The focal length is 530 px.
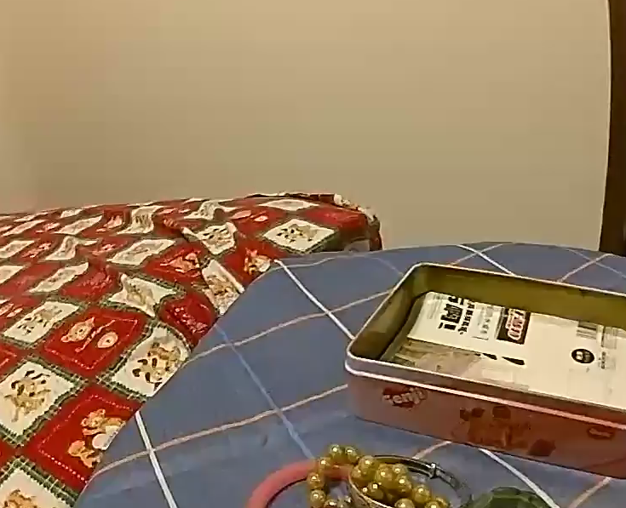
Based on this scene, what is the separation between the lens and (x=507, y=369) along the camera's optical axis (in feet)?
1.176

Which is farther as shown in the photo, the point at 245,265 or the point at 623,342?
the point at 245,265

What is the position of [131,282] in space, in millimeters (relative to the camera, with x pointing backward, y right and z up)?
(-535, -192, -25)

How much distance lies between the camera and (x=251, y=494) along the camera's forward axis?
0.887 ft

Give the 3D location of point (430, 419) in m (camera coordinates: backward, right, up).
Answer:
(-0.303, 0.073, -0.099)

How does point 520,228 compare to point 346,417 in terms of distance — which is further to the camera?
point 520,228

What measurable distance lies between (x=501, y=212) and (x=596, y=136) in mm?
382

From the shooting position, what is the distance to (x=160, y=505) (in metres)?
0.263

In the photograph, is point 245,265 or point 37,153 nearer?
point 245,265

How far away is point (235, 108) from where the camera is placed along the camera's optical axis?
1703mm

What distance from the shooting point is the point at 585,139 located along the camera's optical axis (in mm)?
1328

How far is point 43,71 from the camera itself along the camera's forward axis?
191.2 centimetres

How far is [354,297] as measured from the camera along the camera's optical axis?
0.471 metres

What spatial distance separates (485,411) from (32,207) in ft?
8.043

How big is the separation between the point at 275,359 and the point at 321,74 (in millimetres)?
1325

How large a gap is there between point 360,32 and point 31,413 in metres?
1.394

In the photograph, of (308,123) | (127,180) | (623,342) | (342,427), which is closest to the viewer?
(342,427)

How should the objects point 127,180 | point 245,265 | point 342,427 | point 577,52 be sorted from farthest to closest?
point 127,180
point 577,52
point 245,265
point 342,427

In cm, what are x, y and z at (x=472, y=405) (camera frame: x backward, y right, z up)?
(-28.4, 9.3, -8.5)

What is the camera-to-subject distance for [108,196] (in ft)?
6.741

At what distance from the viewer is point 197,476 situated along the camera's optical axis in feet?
0.937

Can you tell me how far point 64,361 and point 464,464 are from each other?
13.80 inches

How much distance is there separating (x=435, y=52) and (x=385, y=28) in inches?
6.25
